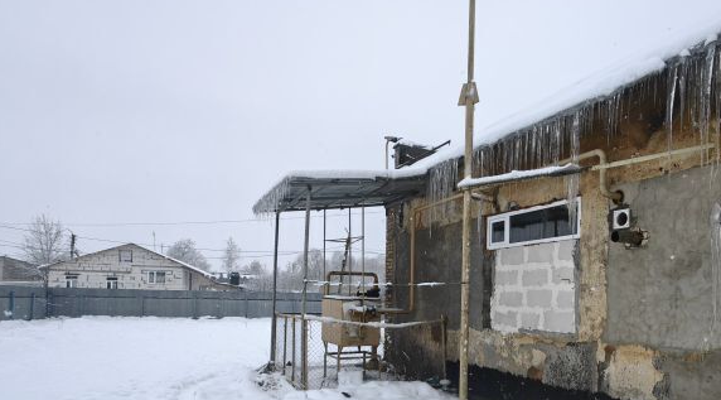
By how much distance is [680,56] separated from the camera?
3741 millimetres

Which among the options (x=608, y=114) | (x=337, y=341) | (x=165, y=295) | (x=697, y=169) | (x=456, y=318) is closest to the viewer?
(x=697, y=169)

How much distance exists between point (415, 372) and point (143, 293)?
22660mm

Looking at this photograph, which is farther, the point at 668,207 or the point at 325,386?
the point at 325,386

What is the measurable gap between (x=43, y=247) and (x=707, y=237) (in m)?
73.0

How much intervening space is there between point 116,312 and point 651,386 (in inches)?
1086

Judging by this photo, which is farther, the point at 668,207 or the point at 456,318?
the point at 456,318

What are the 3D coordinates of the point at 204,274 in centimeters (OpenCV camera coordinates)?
(-1083, 524, 4514)

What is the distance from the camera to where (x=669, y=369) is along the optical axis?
4389 mm

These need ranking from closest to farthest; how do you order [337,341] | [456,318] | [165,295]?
1. [456,318]
2. [337,341]
3. [165,295]

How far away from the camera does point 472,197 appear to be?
7283mm

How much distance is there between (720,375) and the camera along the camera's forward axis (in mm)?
3955

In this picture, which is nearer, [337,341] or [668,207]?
[668,207]

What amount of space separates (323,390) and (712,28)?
614 cm

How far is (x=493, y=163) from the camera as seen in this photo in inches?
279

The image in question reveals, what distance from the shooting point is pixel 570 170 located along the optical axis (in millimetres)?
5395

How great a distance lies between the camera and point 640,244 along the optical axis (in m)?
4.73

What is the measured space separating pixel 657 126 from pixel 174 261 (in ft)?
141

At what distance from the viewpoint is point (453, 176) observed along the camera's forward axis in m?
8.08

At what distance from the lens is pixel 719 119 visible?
412 centimetres

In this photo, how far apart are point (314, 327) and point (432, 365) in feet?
10.7

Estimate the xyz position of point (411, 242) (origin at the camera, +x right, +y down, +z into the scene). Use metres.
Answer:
(0.87, 0.68, 9.61)

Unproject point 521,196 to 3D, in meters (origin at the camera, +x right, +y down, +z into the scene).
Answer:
(1.86, -0.05, 6.59)
